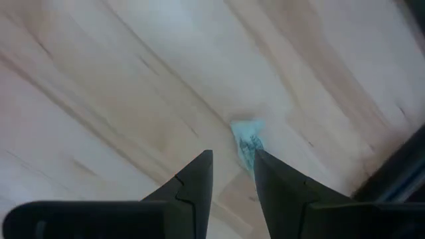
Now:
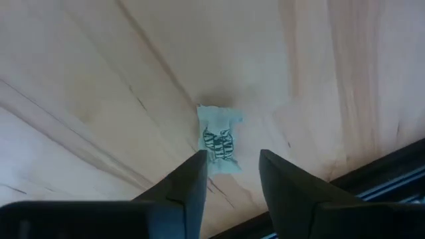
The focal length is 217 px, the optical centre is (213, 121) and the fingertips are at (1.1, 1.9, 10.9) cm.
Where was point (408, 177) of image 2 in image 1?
out of view
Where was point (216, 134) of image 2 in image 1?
[249, 142]
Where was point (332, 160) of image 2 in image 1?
[357, 151]
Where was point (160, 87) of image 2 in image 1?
[202, 114]
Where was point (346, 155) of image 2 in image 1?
[369, 145]
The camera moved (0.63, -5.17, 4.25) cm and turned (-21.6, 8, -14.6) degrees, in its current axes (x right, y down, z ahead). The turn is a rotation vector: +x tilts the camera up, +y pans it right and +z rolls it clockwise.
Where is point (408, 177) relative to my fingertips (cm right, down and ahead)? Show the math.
Match in image 1: out of view, so can't triangulate
Estimated depth ≈ 18.1 cm
Right of the camera ≈ 16.5 cm
Down from the camera ≈ 4.7 cm
From the fingertips = (right, down, depth) - fingertips = (16.5, 4.7, 18.1) - (1.1, 1.9, 10.9) = (15.4, 2.8, 7.2) cm
Between the fingers? no
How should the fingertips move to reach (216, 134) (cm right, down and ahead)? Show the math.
Match in image 1: (249, 142)
Lens distortion: small
Corrected for the turn = (249, 142) rotated by (21.6, -8, 14.6) degrees = (223, 64)
Shift in y = 64 - 134 = -70 px
Pixels from centre = 64 - 121 = -57 px
Depth = (focal length · move down - pixels from centre · move ahead) / shift = (217 · (-5.17) - (-57) · 4.25) / (-70) = (-1121.89 - (-242.25)) / (-70) = -879.64 / (-70) = 12.6 cm
Right of the camera = (x - centre x) · depth / focal length = (216 - 213) · 12.6 / 217 = 0.2 cm
Down from the camera = (y - centre y) · depth / focal length = (134 - 121) · 12.6 / 217 = 0.8 cm
From the fingertips = (right, down, depth) - fingertips = (0.2, 0.8, 12.6) - (1.1, 1.9, 10.9) = (-0.9, -1.1, 1.7) cm
Between the fingers? no
